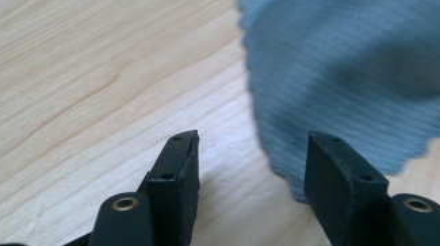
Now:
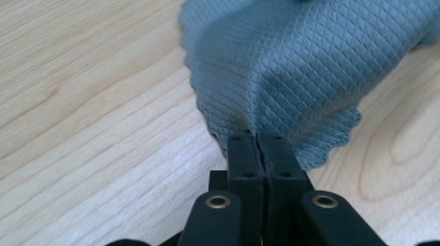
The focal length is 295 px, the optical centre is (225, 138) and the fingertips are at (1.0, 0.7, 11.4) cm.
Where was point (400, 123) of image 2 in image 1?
out of view
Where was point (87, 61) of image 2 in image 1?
[147, 47]
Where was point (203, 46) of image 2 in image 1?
[263, 26]
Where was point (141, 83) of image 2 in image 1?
[200, 73]
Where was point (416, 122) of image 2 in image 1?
out of view
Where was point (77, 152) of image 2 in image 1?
[138, 138]
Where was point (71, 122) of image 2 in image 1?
[131, 108]
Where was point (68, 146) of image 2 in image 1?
[129, 131]
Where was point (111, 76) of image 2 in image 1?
[171, 64]
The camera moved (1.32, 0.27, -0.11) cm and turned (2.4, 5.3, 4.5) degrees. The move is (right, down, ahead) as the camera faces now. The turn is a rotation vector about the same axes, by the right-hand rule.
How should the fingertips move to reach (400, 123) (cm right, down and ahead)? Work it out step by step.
In image 1: out of view, so can't triangulate
Depth by eye: about 12.6 cm
Right of the camera = (x - centre x) * depth / focal length = (400 - 225) * 12.6 / 295 = 7.5 cm
Down from the camera = (y - centre y) * depth / focal length = (123 - 138) * 12.6 / 295 = -0.6 cm
From the fingertips = (right, down, depth) - fingertips = (7.5, -0.6, 12.6) - (1.0, 0.7, 11.4) = (6.5, -1.3, 1.2) cm
Between the fingers? no
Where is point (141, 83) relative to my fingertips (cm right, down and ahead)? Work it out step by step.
In image 1: (200, 73)
Lens distortion: small
With the camera's turn undone = (200, 73) rotated by (-2.4, -5.3, -4.5) degrees = (168, 88)
Parallax in x = 168 - 141 = 27 px
Pixels from centre = 168 - 225 = -57 px
Depth = (focal length * move right - pixels from centre * move ahead) / parallax = (295 * 1.32 - (-57) * (-0.11)) / 27 = (389.4 - 6.27) / 27 = 383.13 / 27 = 14.2 cm
Right of the camera = (x - centre x) * depth / focal length = (141 - 225) * 14.2 / 295 = -4.0 cm
Down from the camera = (y - centre y) * depth / focal length = (83 - 138) * 14.2 / 295 = -2.6 cm
From the fingertips = (right, down, depth) - fingertips = (-4.0, -2.6, 14.2) - (1.0, 0.7, 11.4) = (-5.0, -3.3, 2.8) cm
Between the fingers? no
